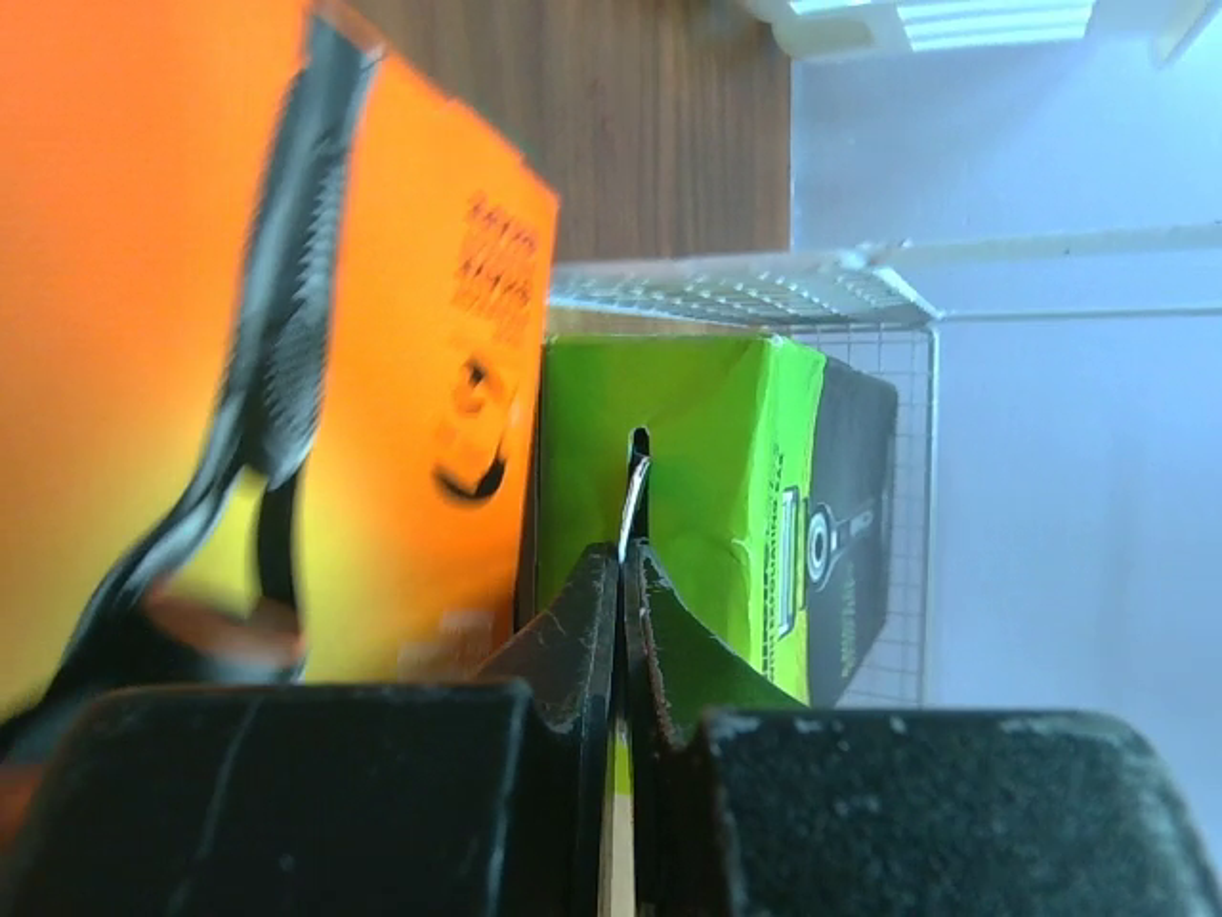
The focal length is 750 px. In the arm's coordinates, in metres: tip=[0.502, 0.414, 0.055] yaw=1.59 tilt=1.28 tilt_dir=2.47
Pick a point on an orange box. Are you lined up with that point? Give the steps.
Orange box: pixel (375, 405)
Going straight down, the gripper lands at: (523, 553)
Gap right in the picture: about -0.048 m
Gap up in the picture: about 0.029 m
Picture right, in the arm's axes = (cos(yaw), sin(yaw)) = (cos(1.59), sin(1.59)) = (-0.019, 1.000)
Picture up, in the arm's axes = (-sin(yaw), cos(yaw)) = (-1.000, -0.019)
Move = gap right * picture right + gap up * picture up = -0.048 * (-0.019, 1.000) + 0.029 * (-1.000, -0.019) = (-0.028, -0.049) m
New position = tip + move = (0.502, 0.414) + (-0.028, -0.049) = (0.474, 0.365) m
Distance to move = sqrt((-0.028)^2 + (-0.049)^2) = 0.056 m
Lined up (within 0.02 m)? 0.056 >= 0.02, so no
